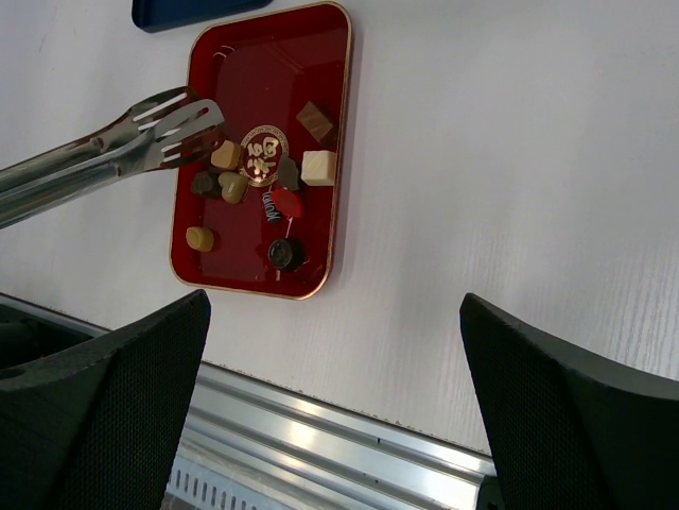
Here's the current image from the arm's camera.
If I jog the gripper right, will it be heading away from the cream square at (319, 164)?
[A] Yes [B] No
[A] Yes

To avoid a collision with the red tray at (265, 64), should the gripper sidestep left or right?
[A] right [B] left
[A] right

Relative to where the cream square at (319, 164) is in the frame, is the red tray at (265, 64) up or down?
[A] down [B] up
[B] up

